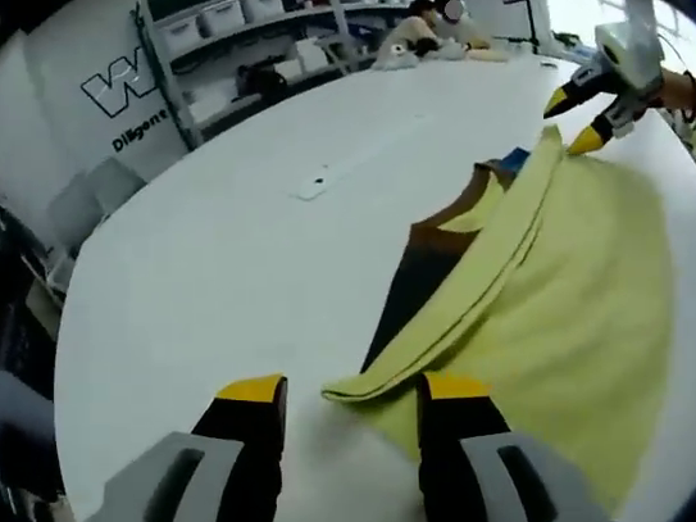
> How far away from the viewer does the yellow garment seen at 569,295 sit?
13.2 cm.
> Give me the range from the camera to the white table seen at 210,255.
26.1 cm.
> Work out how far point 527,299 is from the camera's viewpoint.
14.2 cm.
